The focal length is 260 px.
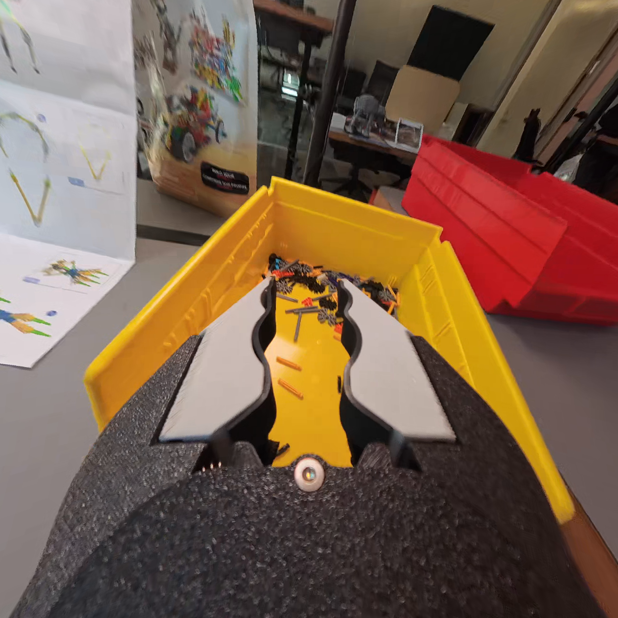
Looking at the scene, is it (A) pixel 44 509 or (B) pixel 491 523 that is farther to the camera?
(A) pixel 44 509

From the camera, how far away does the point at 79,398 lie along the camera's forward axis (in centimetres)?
19.1

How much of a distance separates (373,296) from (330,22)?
58.50 inches

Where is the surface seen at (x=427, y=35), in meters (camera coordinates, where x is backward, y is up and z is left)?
(-1.180, 1.246, -0.538)

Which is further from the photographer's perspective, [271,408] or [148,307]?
[148,307]

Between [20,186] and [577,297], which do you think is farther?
[20,186]

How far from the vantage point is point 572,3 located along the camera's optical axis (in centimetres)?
269.4

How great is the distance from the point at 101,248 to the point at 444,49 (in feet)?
5.648

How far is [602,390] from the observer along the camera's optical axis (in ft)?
0.760

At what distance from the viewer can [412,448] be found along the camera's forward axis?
0.199 ft

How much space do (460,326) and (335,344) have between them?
119 millimetres

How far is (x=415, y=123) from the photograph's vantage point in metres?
1.492

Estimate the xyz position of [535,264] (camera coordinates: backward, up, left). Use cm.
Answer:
(-22.0, 3.8, -19.2)

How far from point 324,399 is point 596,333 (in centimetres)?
32.8

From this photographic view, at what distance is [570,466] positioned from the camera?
0.172m

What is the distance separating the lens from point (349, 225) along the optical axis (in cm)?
32.2

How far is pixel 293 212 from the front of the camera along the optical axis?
1.055 feet

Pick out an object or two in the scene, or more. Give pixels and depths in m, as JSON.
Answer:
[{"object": "printed box", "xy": [197, 100], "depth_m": 0.320}, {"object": "yellow bin", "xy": [334, 214], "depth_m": 0.317}]
